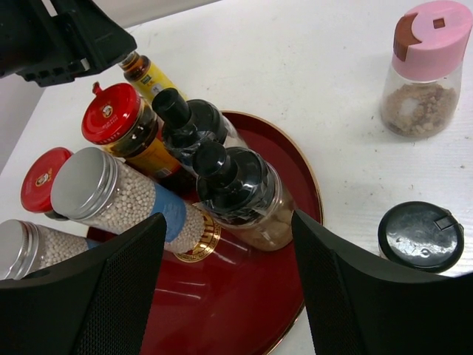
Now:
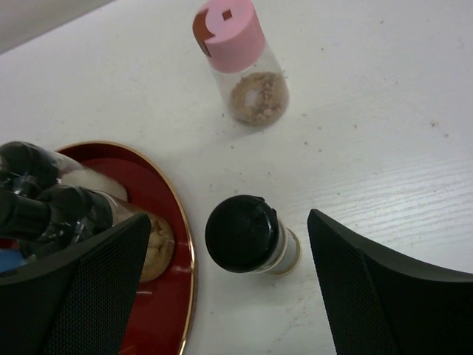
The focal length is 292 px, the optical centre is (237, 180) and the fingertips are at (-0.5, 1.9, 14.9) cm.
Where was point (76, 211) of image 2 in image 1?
[254, 175]
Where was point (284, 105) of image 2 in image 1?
[447, 123]
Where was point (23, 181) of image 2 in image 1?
[205, 136]
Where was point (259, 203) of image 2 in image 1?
[446, 215]
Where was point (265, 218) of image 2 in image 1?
[452, 231]
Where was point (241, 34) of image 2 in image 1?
[450, 46]
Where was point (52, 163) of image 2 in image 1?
[225, 126]
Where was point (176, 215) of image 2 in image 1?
[306, 200]
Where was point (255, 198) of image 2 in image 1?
[442, 209]
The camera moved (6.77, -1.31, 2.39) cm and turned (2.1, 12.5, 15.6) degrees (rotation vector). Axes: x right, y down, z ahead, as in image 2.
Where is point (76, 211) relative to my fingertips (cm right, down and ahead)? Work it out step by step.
Match in image 1: (254, 175)
Lens distortion: small
Without the rotation = (254, 175) rotated by (-2.1, -12.5, -15.6) degrees = (190, 190)
Shift in x = 190 - 76 = 114 px
Pixels from centre = 190 - 237 = -47 px
Depth = (focal length * move right - pixels from centre * move ahead) / shift = (292 * 6.77 - (-47) * 2.39) / 114 = (1976.84 - (-112.33)) / 114 = 2089.17 / 114 = 18.3 cm
Right of the camera = (x - centre x) * depth / focal length = (76 - 237) * 18.3 / 292 = -10.1 cm
Down from the camera = (y - centre y) * depth / focal length = (211 - 180) * 18.3 / 292 = 1.9 cm
From the fingertips = (right, down, depth) - fingertips = (-10.1, 1.9, 18.3) - (-0.5, 1.9, 14.9) = (-9.6, 0.0, 3.4) cm
If I closed now, would that point be between the fingertips? no
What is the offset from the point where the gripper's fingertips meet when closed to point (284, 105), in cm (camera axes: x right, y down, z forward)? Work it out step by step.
Match in image 1: (447, 123)
Lens distortion: small
Without the rotation = (447, 123) rotated by (-2.1, -12.5, -15.6) degrees = (344, 100)
Shift in x = 344 - 284 = 60 px
Pixels from centre = 344 - 237 = 107 px
Depth = (focal length * move right - pixels from centre * move ahead) / shift = (292 * 6.77 - 107 * 2.39) / 60 = (1976.84 - 255.73) / 60 = 1721.11 / 60 = 28.7 cm
Right of the camera = (x - centre x) * depth / focal length = (284 - 237) * 28.7 / 292 = 4.6 cm
Down from the camera = (y - centre y) * depth / focal length = (105 - 180) * 28.7 / 292 = -7.4 cm
From the fingertips = (right, down, depth) - fingertips = (4.6, -7.4, 28.7) - (-0.5, 1.9, 14.9) = (5.1, -9.3, 13.8) cm
If I closed now, would that point be between the fingertips? no
